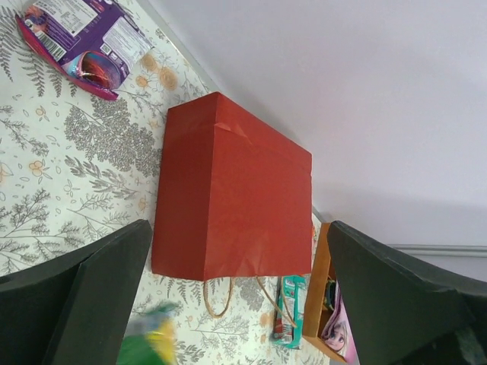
### Which way should the gripper move sideways to back away from the barcode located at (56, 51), left or right, from the camera's view?
right

### If the camera rolled a full turn around its lens axis, which side of the image would the barcode be on, left or right?
left

